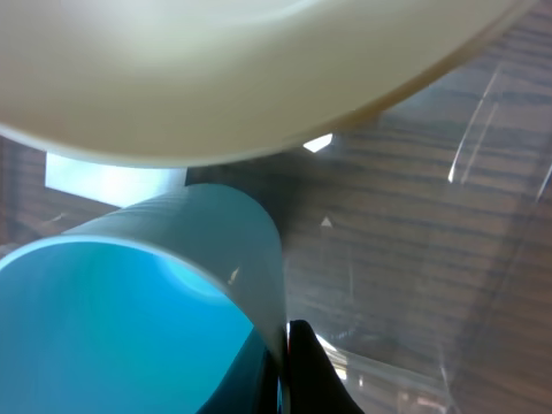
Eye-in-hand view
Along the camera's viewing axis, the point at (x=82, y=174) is 19 centimeters out.
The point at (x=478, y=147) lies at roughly 15 centimeters from the camera.
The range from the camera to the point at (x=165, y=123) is 8 centimeters.
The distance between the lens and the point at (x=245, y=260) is 12 centimeters.
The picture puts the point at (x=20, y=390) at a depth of 10 centimeters.
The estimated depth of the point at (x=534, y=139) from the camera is 14 centimeters.
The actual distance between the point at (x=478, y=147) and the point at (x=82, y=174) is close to 18 centimeters.
